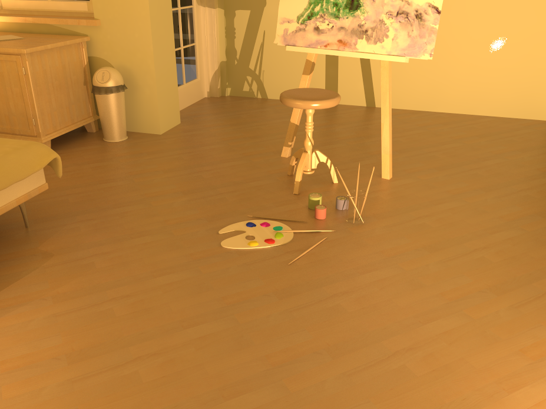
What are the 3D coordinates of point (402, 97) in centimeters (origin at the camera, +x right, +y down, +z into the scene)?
(119, -98, 479)

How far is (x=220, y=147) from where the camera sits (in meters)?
3.82

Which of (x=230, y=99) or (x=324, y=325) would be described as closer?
(x=324, y=325)

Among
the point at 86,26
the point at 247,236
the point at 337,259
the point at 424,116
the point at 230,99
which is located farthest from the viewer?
the point at 230,99

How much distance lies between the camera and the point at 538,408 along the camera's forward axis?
1578 millimetres

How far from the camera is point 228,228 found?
264cm

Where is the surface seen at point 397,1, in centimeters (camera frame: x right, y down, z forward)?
(71, -117, 298)

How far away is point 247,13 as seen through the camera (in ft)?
16.1

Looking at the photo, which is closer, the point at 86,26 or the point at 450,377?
the point at 450,377

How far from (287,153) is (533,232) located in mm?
1648

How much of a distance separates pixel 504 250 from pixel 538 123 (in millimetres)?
2472

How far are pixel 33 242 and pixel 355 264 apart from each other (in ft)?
5.03

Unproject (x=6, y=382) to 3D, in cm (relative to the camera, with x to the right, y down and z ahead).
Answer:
(-85, 57, 168)

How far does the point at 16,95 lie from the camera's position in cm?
351

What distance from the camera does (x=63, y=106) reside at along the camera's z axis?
3.79m

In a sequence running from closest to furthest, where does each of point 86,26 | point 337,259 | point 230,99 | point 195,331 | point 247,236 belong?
point 195,331 → point 337,259 → point 247,236 → point 86,26 → point 230,99

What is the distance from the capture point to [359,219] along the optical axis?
2.68 meters

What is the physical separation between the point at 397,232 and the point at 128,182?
5.38 ft

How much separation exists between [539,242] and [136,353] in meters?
1.93

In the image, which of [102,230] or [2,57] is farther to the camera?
[2,57]

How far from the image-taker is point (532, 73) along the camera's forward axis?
4384 mm

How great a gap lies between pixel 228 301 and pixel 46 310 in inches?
27.4

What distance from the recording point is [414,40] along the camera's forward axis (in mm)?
2962
